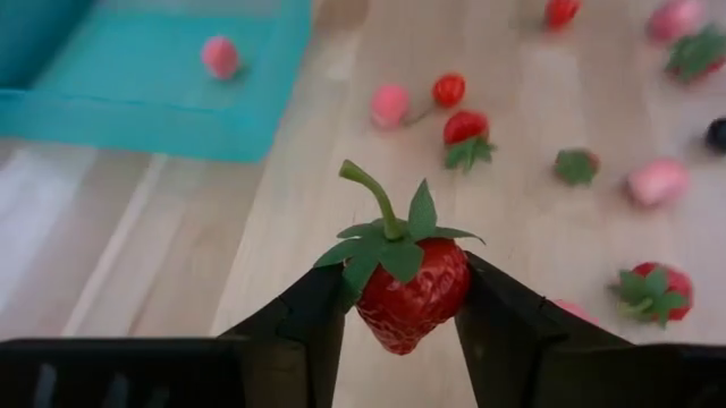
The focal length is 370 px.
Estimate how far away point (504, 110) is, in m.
0.287
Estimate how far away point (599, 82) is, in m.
0.295
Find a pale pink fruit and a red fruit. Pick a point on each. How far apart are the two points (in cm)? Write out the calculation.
Pale pink fruit: at (656, 181), depth ≈ 22.6 cm
Red fruit: at (449, 86), depth ≈ 27.7 cm
Offset across the image ≈ 13.9 cm
Depth offset = 27.7 - 22.6 = 5.1 cm
Straight-line distance = √(offset across the image² + depth offset²) = √(13.9² + 5.1²) = 14.8 cm
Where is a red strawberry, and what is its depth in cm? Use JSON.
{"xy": [406, 277], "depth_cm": 8.4}
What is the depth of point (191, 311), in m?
0.221
